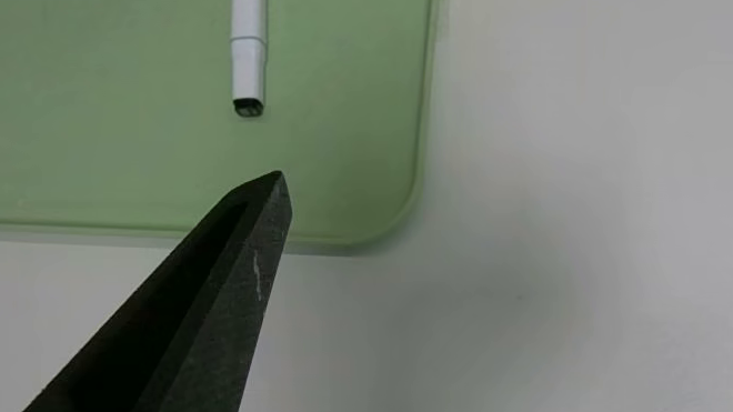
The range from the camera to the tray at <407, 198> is 13.7 in.
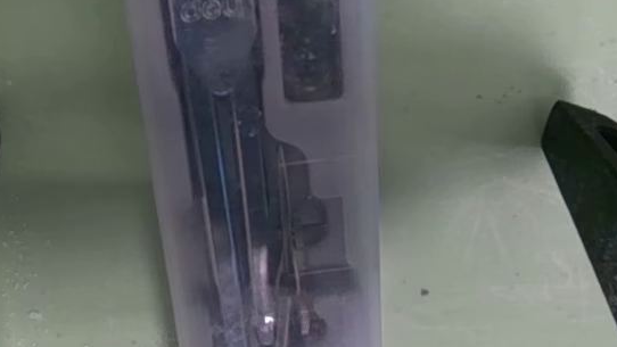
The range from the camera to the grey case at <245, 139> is 4.5 in.
